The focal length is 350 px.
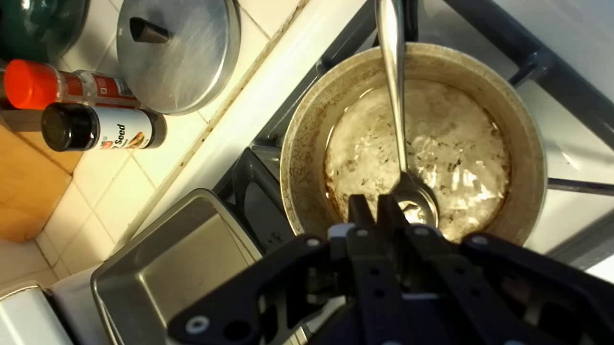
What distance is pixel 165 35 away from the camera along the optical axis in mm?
357

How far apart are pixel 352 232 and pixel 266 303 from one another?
0.147 feet

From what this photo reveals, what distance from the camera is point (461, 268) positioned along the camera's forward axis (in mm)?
98

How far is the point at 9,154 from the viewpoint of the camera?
39.9 centimetres

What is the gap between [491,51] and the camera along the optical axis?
0.877ft

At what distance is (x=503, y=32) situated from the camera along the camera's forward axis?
0.259 metres

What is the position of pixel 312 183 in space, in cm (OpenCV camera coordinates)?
(0.2, 0.6, 27.8)

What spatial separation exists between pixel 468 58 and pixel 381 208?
10.6 centimetres

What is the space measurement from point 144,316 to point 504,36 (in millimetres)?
457

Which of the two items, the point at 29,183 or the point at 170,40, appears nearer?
the point at 170,40

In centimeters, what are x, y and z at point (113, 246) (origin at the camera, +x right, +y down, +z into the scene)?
(-26.7, 9.7, 47.8)

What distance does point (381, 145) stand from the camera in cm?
27.3

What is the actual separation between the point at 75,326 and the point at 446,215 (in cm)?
39.2

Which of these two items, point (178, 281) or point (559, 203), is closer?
point (559, 203)

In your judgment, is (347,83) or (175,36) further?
(175,36)

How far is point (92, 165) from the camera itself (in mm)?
476

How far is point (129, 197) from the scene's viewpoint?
0.452 meters

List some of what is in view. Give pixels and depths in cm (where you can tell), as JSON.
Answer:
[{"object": "pot", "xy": [307, 158], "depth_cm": 27.0}, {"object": "metal spoon", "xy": [396, 86]}, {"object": "lid", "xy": [202, 57], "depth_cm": 34.8}]
